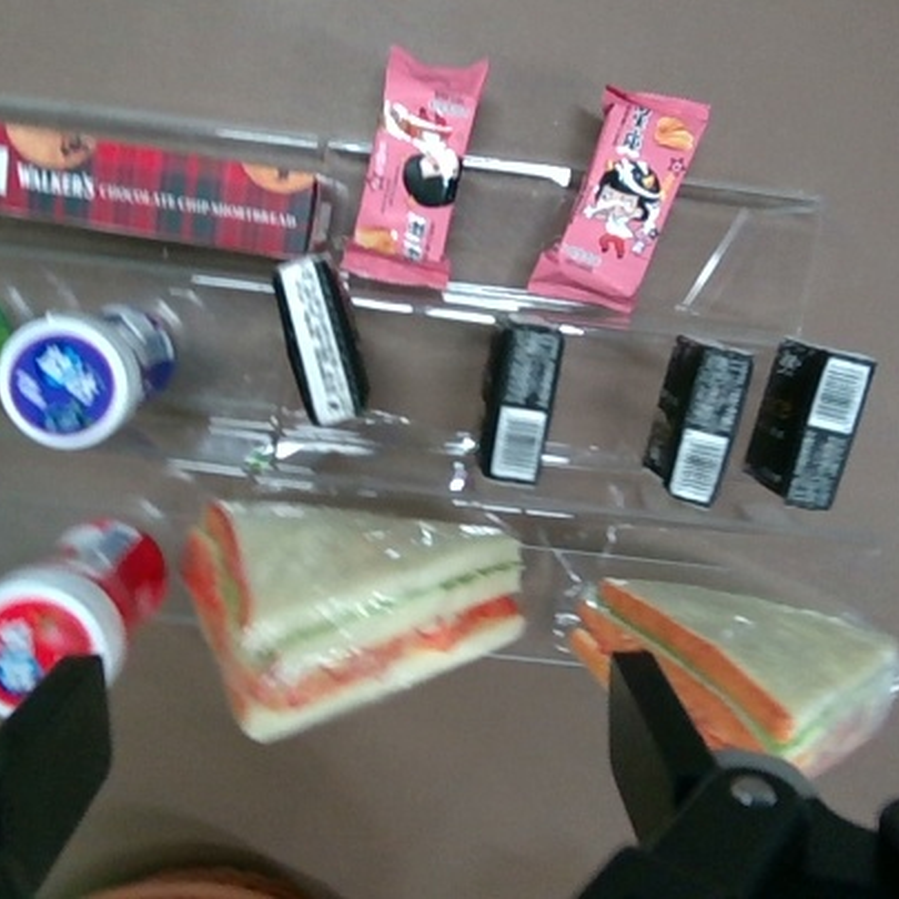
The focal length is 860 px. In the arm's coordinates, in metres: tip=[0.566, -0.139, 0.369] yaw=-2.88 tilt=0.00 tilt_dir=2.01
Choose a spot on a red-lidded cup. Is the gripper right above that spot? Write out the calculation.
Red-lidded cup: at (36, 633)
Spot straight below the gripper: (407, 376)
Offset right in the image ≈ -0.130 m
Offset up in the image ≈ -0.058 m
Image right, in the arm's axes = (cos(yaw), sin(yaw)) = (cos(-2.88), sin(-2.88)) = (-0.966, -0.259)
Image up, in the arm's axes = (-sin(yaw), cos(yaw)) = (0.259, -0.966)
Move = offset right × image right + offset up × image up = -0.130 × (-0.966, -0.259) + (-0.058) × (0.259, -0.966) = (0.111, 0.090) m
New position = tip + move = (0.566, -0.139) + (0.111, 0.090) = (0.677, -0.049) m
Distance to move = √(0.111² + 0.090²) = 0.143 m
Lined up (within 0.02 m)? 0.143 ≥ 0.02, so no
